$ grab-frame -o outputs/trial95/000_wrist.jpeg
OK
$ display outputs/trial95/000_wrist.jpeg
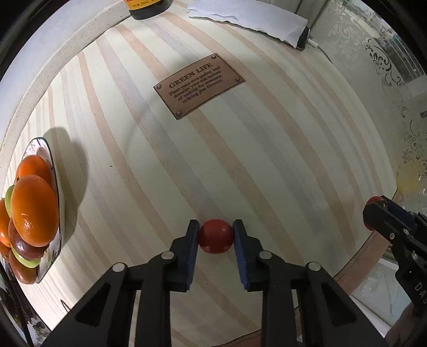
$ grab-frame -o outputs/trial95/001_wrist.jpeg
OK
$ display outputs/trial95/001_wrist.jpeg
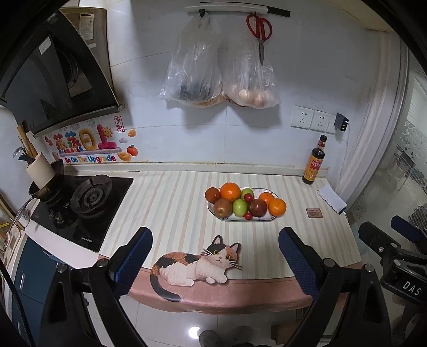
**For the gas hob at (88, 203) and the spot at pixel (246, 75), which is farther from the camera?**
gas hob at (88, 203)

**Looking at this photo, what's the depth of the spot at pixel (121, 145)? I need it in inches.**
27.5

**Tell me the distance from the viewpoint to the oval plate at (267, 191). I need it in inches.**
25.0

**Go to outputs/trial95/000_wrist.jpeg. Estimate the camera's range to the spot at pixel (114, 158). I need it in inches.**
5.3

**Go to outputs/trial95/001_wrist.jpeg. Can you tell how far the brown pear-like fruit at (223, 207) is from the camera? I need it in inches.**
20.8

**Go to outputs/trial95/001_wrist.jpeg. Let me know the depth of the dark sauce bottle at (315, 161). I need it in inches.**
24.2

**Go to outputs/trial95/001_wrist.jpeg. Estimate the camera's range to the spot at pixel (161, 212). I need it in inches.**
23.4

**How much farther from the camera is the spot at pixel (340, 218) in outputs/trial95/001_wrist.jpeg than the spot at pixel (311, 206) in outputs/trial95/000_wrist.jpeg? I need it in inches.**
16.1

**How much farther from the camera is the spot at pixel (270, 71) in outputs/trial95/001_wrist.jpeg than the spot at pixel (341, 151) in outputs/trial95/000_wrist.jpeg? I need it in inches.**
10.0

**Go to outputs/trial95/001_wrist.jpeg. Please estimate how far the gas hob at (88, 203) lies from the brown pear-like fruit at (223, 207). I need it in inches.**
23.9

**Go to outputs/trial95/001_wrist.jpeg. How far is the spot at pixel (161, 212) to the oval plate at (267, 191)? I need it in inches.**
16.6

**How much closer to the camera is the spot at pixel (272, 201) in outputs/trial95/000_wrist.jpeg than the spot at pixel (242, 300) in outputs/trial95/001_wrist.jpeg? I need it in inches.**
9.2

